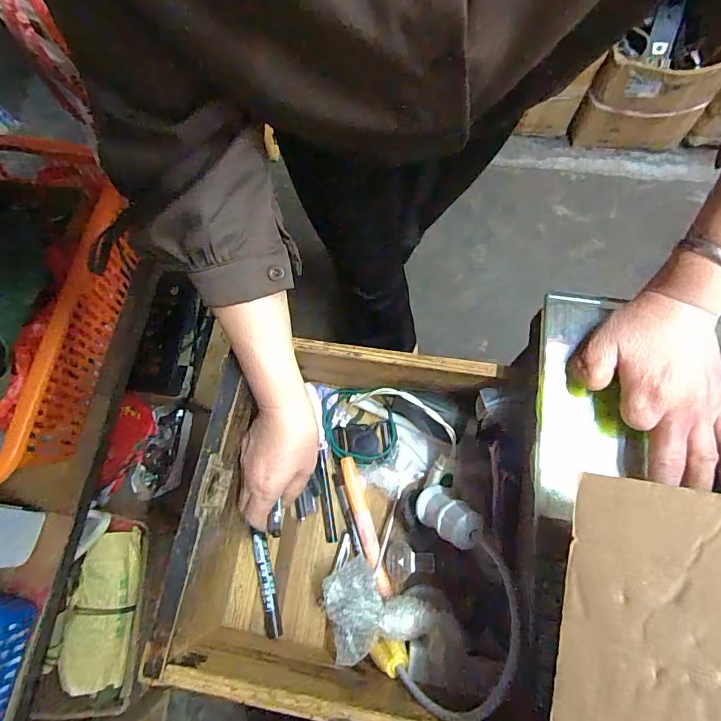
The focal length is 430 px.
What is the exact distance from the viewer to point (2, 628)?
0.556 metres

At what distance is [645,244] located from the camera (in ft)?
4.030

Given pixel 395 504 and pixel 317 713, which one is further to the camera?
pixel 395 504

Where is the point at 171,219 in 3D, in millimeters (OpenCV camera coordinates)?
(-136, -101, 309)

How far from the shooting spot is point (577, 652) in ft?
0.759

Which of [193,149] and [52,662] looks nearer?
[193,149]

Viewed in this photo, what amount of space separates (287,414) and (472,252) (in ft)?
3.294

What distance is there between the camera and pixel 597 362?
298 mm

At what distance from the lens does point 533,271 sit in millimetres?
1219

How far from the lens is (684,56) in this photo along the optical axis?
46.94 inches

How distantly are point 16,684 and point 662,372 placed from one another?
839mm

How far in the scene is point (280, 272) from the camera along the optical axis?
34.6 cm

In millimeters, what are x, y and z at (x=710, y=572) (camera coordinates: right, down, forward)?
(171, 103, 209)

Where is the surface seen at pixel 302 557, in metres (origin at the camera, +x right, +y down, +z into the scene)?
(-0.060, 0.207, 0.450)

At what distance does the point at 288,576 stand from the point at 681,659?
342 millimetres

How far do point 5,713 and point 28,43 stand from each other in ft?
2.699

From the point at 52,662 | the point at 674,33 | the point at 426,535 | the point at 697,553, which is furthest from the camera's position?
the point at 674,33

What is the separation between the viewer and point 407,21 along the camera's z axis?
0.200 m

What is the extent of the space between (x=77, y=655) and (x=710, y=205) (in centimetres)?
105.7

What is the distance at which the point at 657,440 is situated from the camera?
0.916 feet

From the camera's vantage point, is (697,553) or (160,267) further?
(160,267)

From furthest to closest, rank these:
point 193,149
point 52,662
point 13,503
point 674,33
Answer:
1. point 674,33
2. point 52,662
3. point 13,503
4. point 193,149

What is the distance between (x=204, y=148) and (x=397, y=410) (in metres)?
0.305
